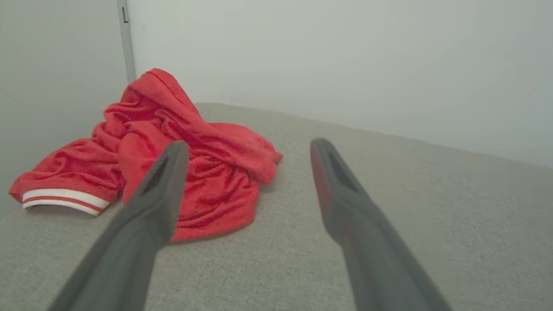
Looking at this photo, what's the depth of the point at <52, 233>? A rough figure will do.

11 inches

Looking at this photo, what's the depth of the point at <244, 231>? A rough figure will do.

12 inches

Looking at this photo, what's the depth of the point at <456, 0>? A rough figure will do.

21 inches

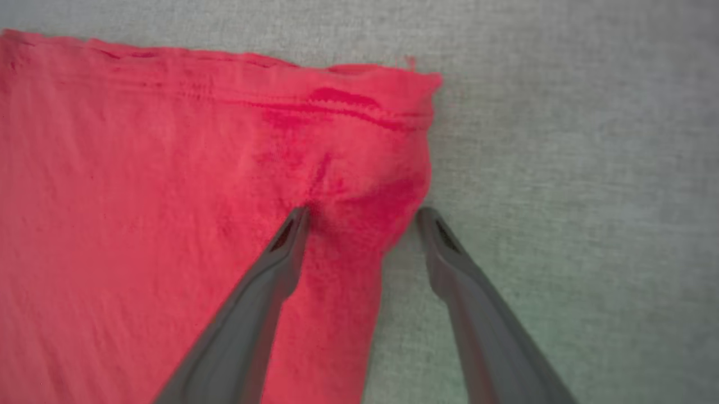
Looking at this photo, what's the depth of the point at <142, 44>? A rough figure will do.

5 inches

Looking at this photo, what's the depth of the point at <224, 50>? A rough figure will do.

5 inches

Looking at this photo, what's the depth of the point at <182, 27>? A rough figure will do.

5 inches

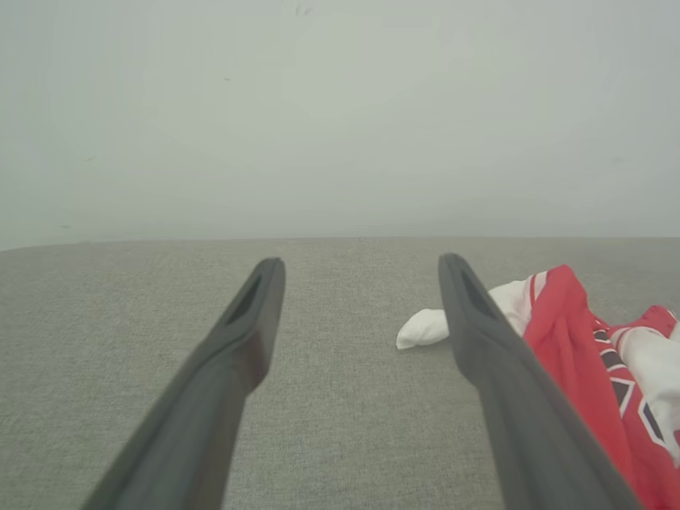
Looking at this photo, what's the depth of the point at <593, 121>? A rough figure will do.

23 inches

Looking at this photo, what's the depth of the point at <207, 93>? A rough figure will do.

22 inches

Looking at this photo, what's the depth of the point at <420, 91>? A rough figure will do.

22 inches

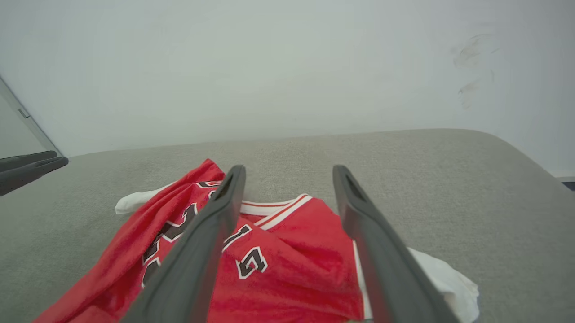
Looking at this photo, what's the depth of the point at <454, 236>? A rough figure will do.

9 inches

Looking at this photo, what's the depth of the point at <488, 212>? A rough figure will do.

10 inches

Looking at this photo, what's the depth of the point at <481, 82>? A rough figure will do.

20 inches

